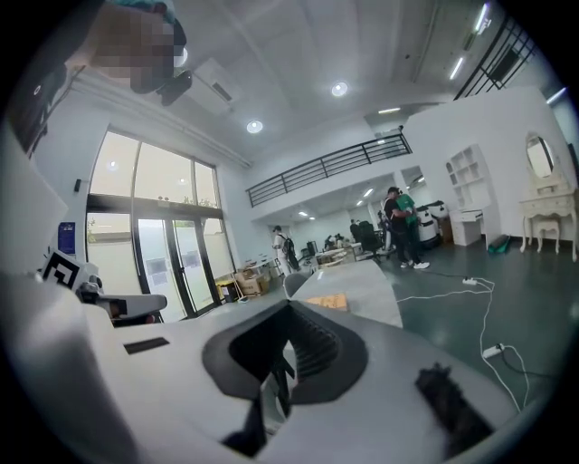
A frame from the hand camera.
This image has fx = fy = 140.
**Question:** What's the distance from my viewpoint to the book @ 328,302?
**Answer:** 2.2 feet

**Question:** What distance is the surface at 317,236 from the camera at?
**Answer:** 23.3 feet

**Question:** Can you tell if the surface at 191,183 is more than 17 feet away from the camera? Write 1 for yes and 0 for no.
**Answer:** 0

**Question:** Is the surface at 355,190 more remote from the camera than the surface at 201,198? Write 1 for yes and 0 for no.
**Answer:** 1

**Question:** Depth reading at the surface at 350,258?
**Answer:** 13.4 feet

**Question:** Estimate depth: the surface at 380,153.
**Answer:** 12.3 feet

